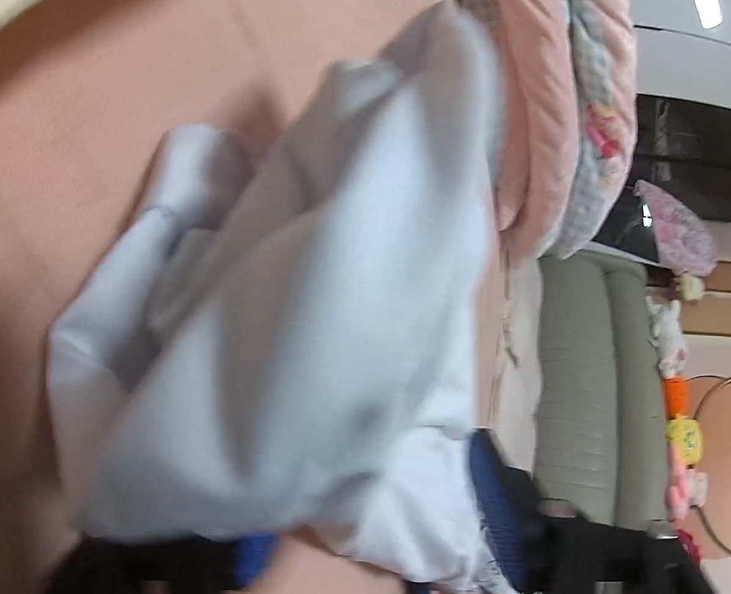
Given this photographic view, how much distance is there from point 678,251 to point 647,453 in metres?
1.16

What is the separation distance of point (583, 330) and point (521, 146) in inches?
33.63

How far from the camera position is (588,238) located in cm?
82.6

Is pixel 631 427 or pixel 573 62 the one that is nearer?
pixel 573 62

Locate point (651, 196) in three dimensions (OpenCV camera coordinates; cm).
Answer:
(171.1, -66.7, 171.1)

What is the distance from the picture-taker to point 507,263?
2.782 ft

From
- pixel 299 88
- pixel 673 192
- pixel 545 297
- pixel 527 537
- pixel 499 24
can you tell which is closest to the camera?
pixel 527 537

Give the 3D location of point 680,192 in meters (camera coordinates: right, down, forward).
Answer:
(1.941, -0.726, 1.638)

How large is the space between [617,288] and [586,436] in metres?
0.75

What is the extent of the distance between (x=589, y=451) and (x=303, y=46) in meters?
1.22

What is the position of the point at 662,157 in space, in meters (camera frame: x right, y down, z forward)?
(1.729, -0.892, 1.572)

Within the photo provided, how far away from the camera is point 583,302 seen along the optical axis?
1.30 meters

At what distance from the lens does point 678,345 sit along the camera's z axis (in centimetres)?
107.8

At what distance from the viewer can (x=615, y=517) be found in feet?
2.61

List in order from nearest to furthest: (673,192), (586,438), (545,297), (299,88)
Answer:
(299,88), (586,438), (545,297), (673,192)

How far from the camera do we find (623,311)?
4.191 ft

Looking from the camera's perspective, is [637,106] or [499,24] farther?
[637,106]

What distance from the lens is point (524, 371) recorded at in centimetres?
84.6

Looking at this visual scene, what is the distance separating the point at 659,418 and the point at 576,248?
0.73 meters

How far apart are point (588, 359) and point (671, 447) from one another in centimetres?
46.5

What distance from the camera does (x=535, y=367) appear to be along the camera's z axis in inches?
38.78

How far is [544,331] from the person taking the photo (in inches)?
49.27

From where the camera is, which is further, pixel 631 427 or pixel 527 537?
pixel 631 427
